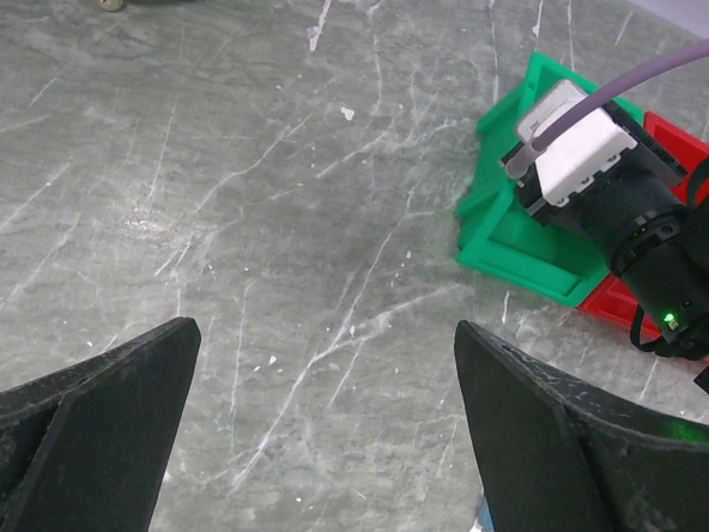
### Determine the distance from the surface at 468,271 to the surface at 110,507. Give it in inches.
About 14.2 inches apart.

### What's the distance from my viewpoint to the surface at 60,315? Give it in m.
I'd estimate 0.313 metres.

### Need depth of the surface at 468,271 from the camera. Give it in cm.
Estimated at 41.9 centimetres.

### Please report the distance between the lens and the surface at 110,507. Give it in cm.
Approximately 9.7 centimetres.

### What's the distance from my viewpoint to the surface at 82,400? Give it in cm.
About 8.6 centimetres from the camera.

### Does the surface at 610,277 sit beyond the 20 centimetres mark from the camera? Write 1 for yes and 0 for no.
1

